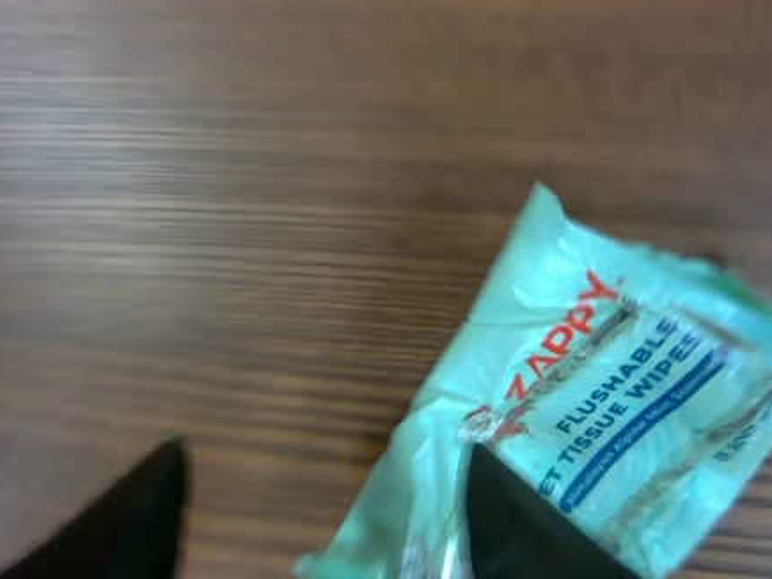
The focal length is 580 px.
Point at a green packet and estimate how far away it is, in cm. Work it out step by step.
Position in the image: (627, 373)
Endpoints: (448, 350), (716, 520)
Size in pixels = √((716 − 448)² + (520 − 350)²) = 317 px
Real size ≈ 7.9 cm
Depth = focal length × real size ÷ size in pixels = 580 × 7.9 ÷ 317 = 14.5 cm
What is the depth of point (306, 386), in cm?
16.1
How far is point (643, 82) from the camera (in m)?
0.15
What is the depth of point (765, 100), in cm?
14.7
